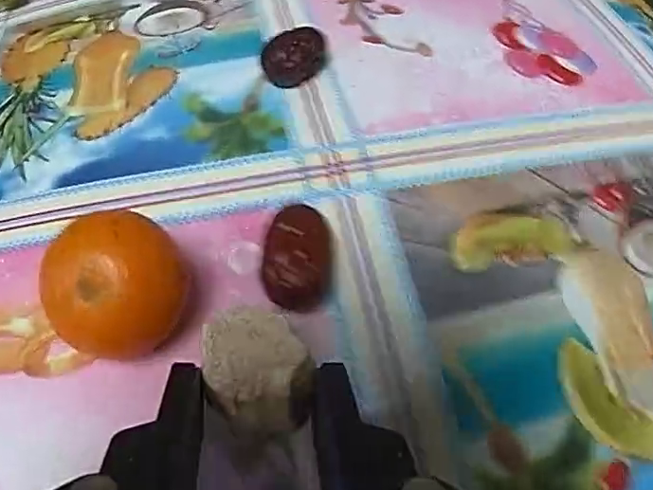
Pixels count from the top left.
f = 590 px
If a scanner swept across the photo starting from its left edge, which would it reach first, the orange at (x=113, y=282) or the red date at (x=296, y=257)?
the orange

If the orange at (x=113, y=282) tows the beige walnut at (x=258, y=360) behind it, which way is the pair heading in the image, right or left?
left

